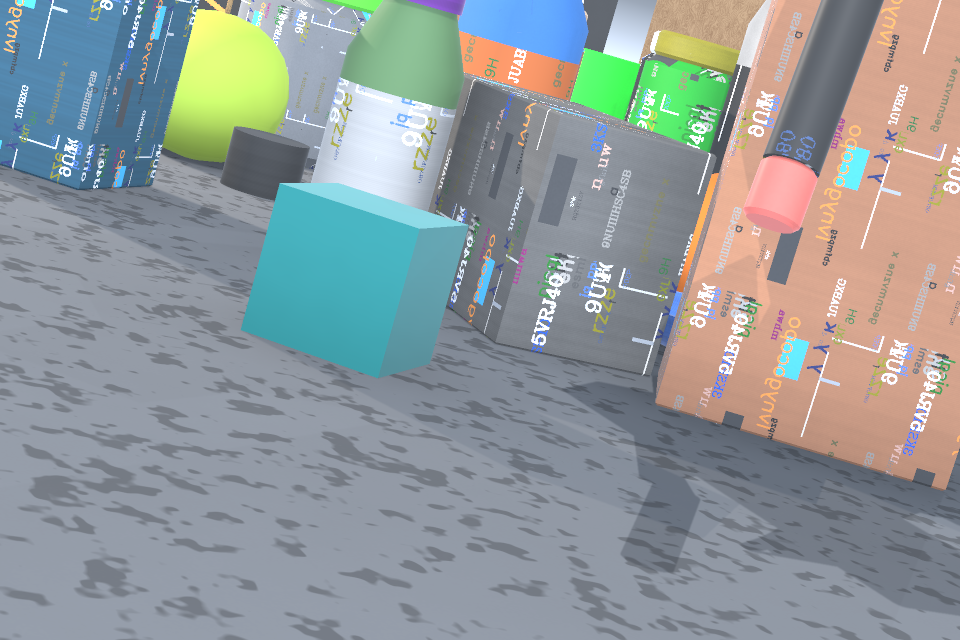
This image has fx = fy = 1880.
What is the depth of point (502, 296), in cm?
63.7
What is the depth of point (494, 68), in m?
0.839
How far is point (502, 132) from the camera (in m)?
0.667
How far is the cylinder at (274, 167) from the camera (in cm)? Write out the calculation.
Real size ≈ 3.4 cm
Edge pixels: (227, 155), (302, 174)
Size in pixels = √((302 - 227)² + (174 - 155)²) = 77 px
Depth = focal length × real size / size in pixels = 1880 × 3.4 / 77 = 83.0 cm
